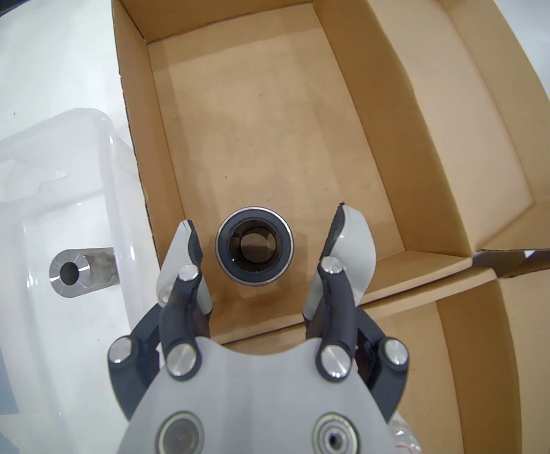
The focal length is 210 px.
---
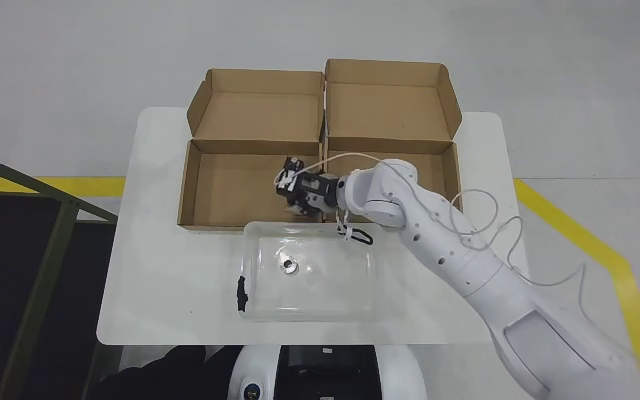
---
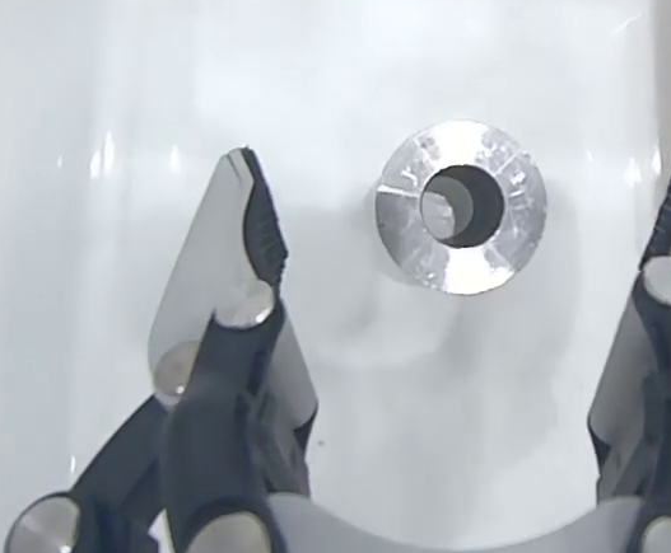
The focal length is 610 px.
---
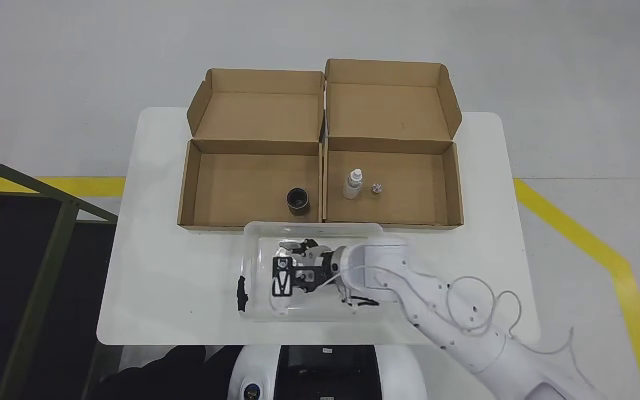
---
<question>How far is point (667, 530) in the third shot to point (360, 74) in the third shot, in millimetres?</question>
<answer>150</answer>
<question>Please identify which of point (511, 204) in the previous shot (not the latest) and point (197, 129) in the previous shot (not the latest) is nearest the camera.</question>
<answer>point (511, 204) in the previous shot (not the latest)</answer>
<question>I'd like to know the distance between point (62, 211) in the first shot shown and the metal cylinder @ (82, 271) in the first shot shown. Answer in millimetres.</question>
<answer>106</answer>
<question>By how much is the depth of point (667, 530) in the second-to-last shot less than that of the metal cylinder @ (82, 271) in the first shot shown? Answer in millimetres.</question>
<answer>93</answer>
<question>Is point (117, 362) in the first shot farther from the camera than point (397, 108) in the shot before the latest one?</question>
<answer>no</answer>
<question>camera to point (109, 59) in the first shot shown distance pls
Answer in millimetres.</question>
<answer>227</answer>
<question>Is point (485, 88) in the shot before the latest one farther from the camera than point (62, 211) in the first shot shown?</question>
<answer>no</answer>
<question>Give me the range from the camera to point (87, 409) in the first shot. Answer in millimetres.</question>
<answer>187</answer>
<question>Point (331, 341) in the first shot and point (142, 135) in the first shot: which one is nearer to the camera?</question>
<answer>point (331, 341) in the first shot</answer>
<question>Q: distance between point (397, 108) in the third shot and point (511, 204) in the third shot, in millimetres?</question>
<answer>64</answer>
